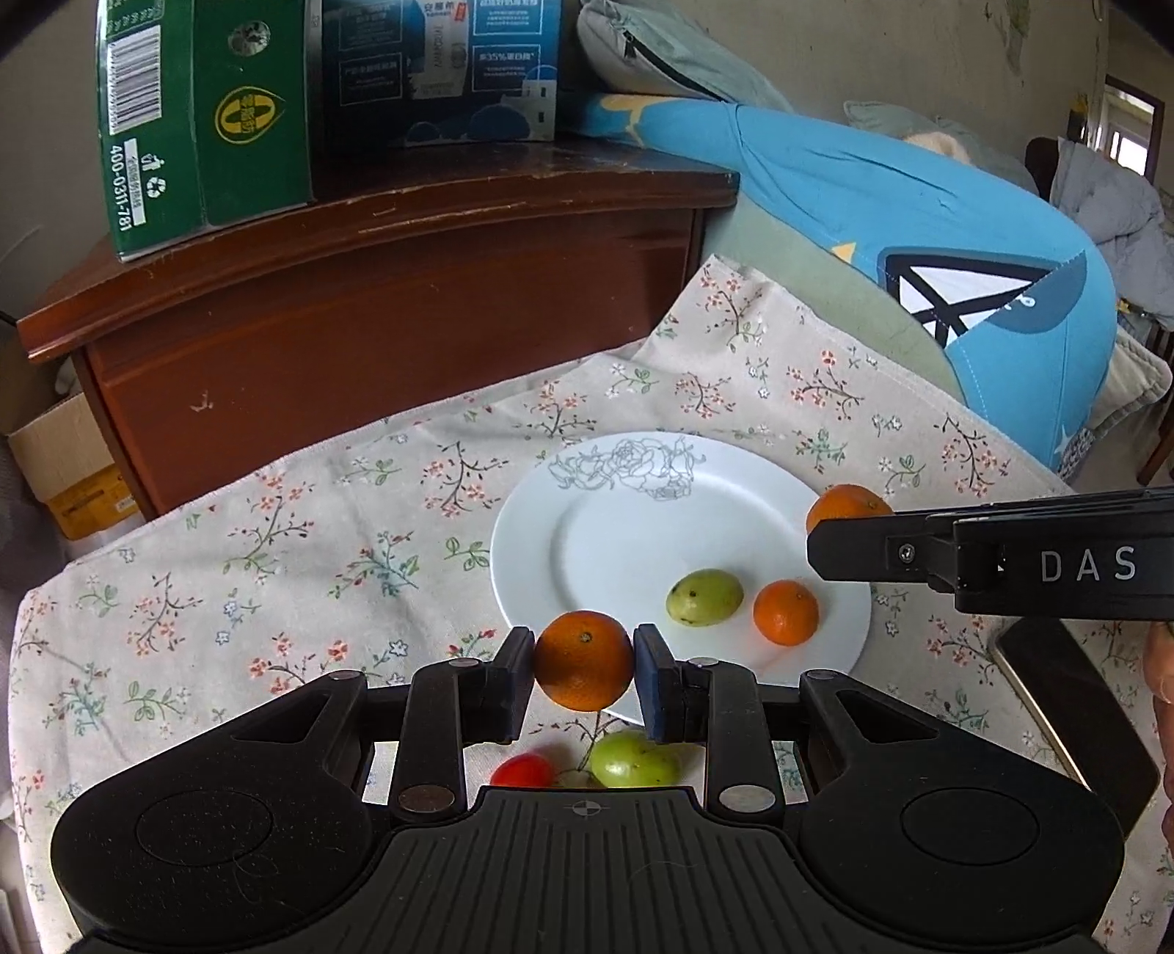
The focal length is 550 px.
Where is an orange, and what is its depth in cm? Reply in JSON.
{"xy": [585, 660], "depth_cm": 13.5}
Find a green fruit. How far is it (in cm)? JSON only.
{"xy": [706, 597], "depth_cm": 24.6}
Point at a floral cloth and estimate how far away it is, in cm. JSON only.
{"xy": [348, 555], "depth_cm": 27.8}
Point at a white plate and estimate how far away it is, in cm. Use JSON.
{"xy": [609, 521], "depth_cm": 30.6}
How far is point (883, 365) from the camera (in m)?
0.305
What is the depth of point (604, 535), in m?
0.298
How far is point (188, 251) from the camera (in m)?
0.194
